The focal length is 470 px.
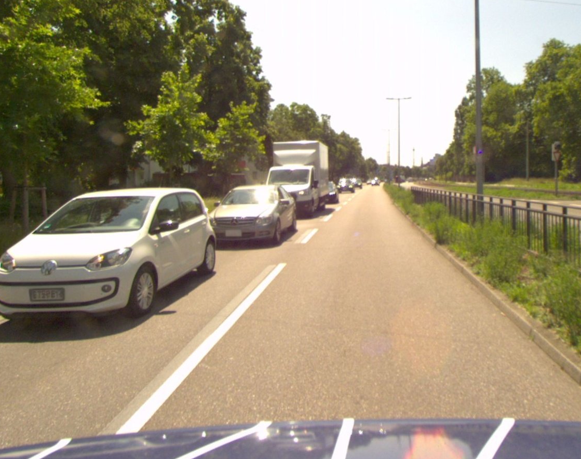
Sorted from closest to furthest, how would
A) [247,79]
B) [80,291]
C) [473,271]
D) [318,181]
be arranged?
[80,291] < [473,271] < [318,181] < [247,79]

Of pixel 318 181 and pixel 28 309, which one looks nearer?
pixel 28 309

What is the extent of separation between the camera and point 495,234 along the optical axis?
8.48 m

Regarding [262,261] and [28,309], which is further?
[262,261]

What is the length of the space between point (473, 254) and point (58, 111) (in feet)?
32.3

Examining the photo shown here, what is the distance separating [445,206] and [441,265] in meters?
6.55

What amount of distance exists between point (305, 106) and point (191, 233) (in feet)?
190

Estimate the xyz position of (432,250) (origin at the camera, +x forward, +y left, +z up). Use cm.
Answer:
(1012, -315, -44)

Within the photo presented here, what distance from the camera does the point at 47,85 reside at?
10873 millimetres

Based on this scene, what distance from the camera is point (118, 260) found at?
219 inches

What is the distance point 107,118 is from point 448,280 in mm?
23855

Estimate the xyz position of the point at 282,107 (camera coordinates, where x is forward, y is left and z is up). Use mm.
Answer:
(65803, 914, 17142)

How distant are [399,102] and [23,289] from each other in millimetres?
39783

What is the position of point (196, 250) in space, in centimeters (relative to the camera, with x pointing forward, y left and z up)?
(753, 139, -30)

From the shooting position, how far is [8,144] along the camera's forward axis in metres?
10.4

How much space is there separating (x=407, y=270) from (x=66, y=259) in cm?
527

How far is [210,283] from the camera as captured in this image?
819cm

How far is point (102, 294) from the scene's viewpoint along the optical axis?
534 cm

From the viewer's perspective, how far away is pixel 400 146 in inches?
1630

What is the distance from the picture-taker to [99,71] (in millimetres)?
22959

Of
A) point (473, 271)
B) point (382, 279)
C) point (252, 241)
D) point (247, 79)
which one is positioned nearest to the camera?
point (473, 271)

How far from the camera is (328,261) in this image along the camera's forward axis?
963 centimetres

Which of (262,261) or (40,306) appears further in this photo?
(262,261)
